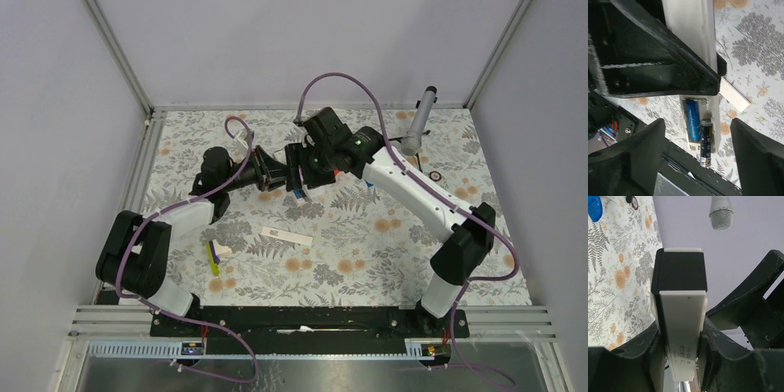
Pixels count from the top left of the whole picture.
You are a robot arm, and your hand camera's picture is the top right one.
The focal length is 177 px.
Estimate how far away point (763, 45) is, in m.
0.31
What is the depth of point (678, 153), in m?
0.46
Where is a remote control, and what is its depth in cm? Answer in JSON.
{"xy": [696, 24], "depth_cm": 11.1}
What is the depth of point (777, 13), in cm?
28.5
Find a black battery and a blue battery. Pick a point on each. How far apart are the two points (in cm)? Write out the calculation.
Black battery: pixel (705, 139), depth: about 15.1 cm
Blue battery: pixel (691, 115), depth: about 15.0 cm
Offset across the image: about 2.3 cm
Depth offset = 15.1 - 15.0 = 0.1 cm
Total distance = sqrt(offset across the image^2 + depth offset^2) = sqrt(2.3^2 + 0.1^2) = 2.3 cm
